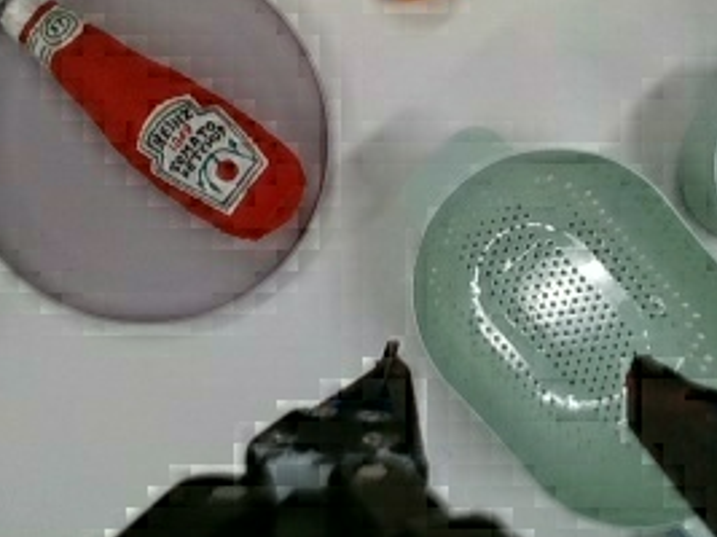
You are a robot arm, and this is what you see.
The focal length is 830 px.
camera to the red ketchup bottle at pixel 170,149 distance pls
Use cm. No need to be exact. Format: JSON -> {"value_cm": 50}
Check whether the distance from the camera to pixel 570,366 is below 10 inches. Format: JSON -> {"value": false}
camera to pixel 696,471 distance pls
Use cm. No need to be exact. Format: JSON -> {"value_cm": 15}
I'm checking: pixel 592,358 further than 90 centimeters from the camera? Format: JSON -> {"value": false}
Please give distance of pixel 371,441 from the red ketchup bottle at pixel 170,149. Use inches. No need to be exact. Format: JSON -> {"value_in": 16}
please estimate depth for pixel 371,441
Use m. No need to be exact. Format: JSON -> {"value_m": 0.12}
